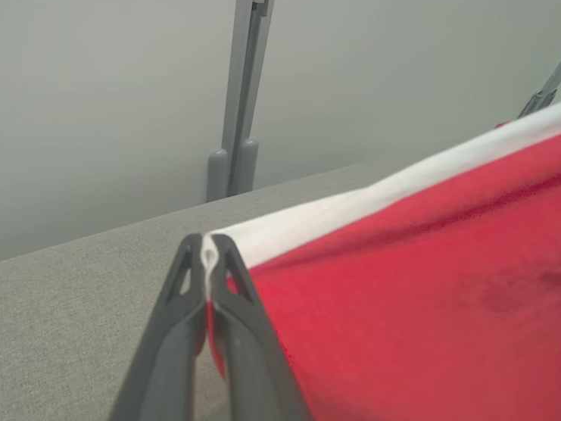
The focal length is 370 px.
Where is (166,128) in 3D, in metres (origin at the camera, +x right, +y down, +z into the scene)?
(-0.185, -0.134, 0.594)

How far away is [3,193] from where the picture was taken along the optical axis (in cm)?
49.5

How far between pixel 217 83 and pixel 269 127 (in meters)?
0.18

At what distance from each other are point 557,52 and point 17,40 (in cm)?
129.1

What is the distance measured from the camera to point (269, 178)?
0.85m

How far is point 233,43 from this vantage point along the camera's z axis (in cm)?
56.3

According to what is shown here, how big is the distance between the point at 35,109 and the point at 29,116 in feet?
0.05

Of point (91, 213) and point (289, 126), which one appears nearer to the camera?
point (91, 213)

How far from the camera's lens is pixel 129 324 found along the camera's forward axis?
0.30 metres

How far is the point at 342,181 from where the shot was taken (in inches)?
19.99

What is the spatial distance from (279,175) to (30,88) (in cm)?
54.7

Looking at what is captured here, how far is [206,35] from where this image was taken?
52.6cm

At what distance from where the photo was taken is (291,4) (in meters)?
0.58

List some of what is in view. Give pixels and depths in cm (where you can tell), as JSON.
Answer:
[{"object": "grey post", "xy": [241, 81], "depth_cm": 63.3}, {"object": "red cloth", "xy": [487, 308]}]

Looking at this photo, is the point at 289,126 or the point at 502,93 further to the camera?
the point at 502,93

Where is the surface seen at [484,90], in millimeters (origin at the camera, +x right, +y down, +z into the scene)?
(524, -312, 1052)

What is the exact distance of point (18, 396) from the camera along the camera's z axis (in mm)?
243
